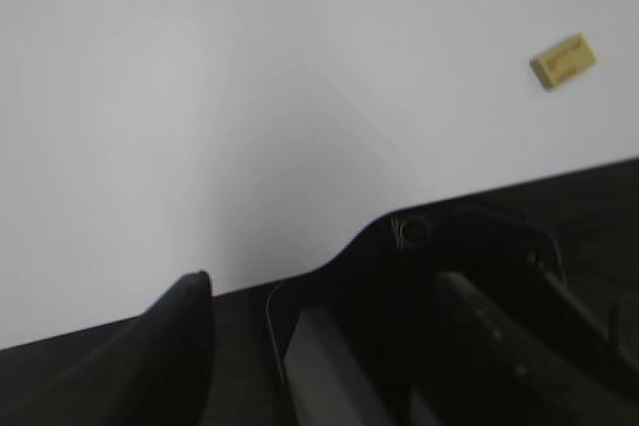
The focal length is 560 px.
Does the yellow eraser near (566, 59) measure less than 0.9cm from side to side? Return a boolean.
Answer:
false
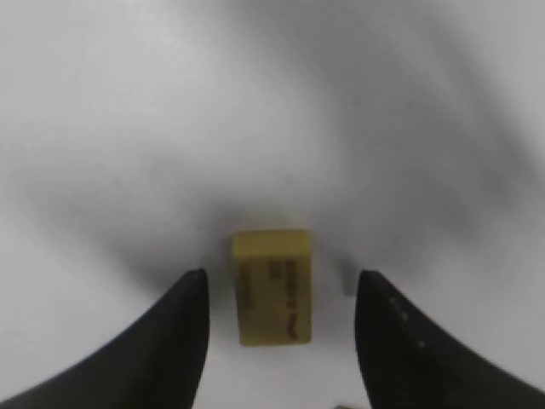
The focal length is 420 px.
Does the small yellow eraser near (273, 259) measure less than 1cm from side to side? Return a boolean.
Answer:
false
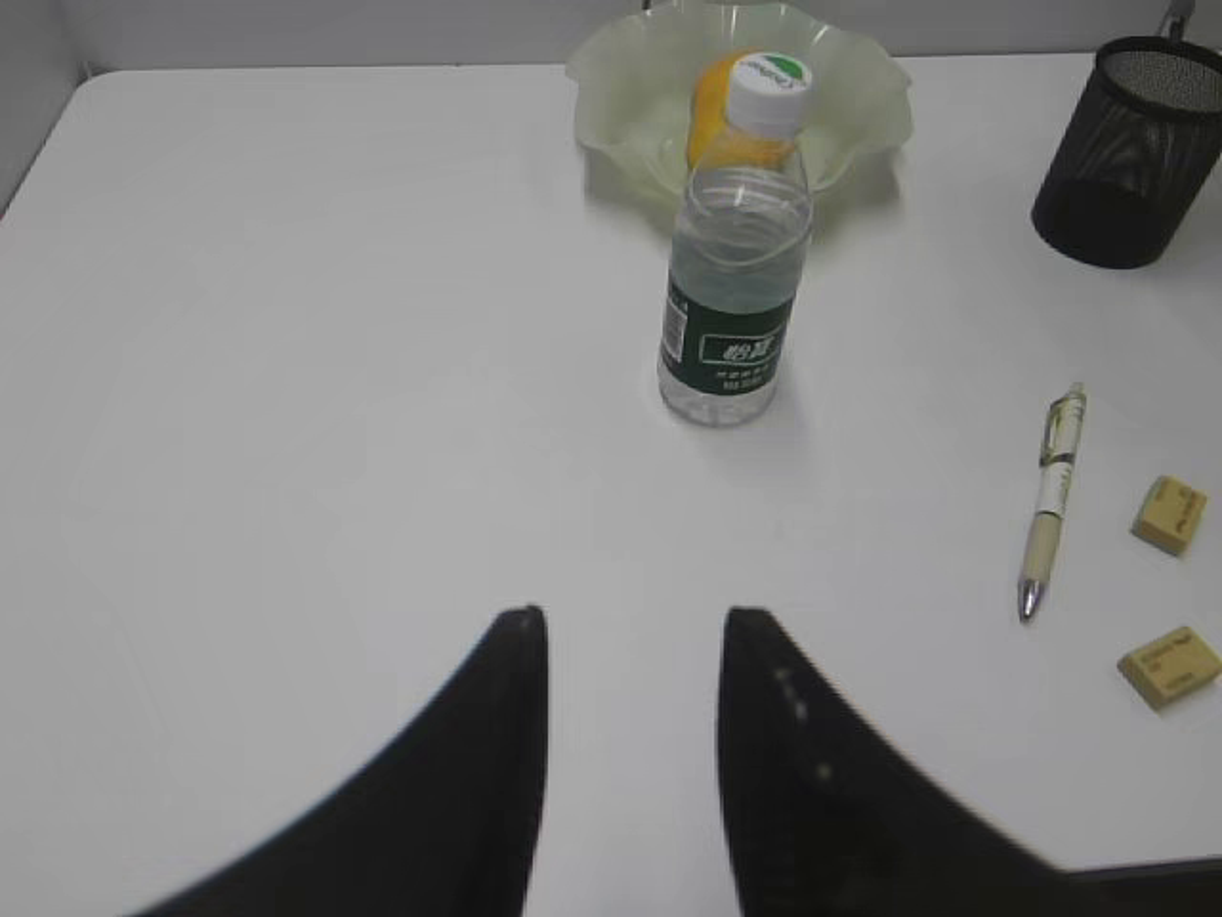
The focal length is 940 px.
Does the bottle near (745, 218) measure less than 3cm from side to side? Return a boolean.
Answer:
false
